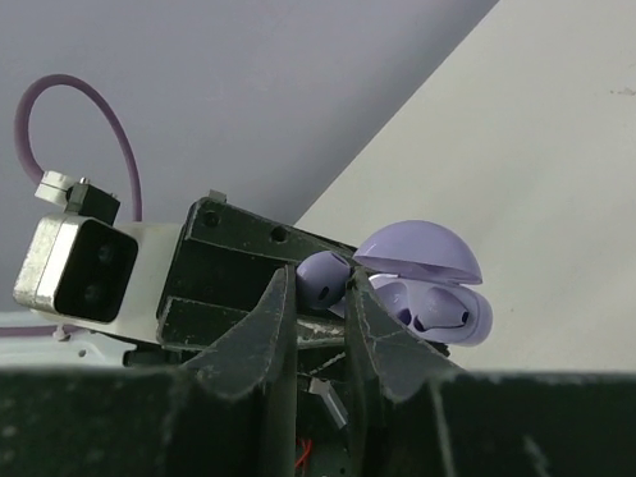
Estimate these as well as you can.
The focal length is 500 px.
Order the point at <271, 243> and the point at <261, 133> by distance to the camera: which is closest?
the point at <271, 243>
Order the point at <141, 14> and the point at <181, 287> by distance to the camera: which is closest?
the point at <181, 287>
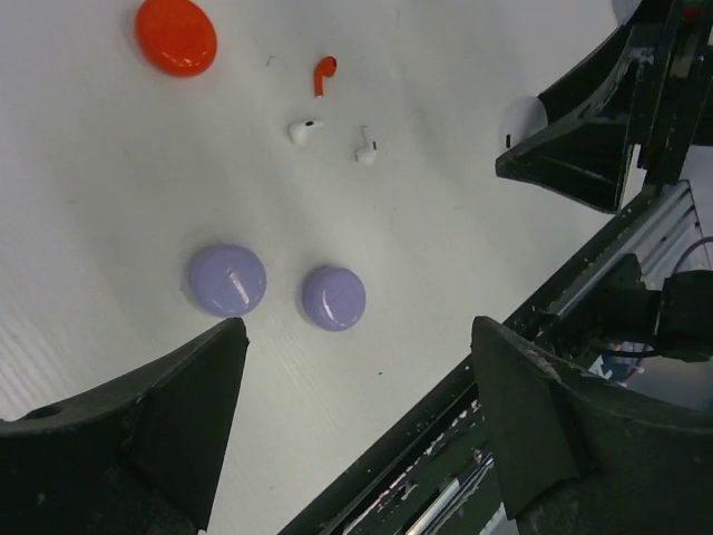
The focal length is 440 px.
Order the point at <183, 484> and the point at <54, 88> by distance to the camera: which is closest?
the point at <183, 484>
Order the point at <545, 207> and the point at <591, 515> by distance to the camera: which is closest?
the point at <591, 515>
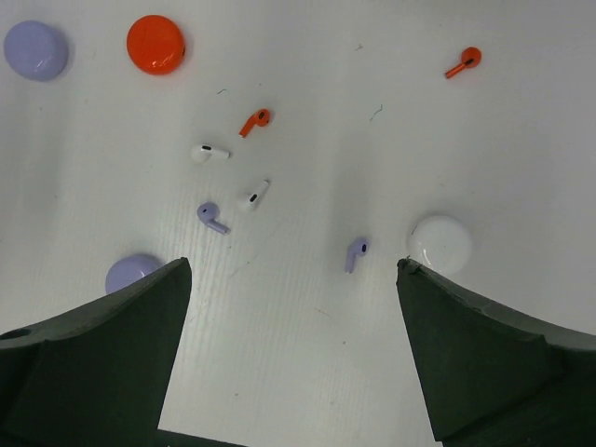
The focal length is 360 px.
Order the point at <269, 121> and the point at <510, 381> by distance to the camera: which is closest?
the point at <510, 381>
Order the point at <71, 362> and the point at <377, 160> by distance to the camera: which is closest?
the point at <71, 362>
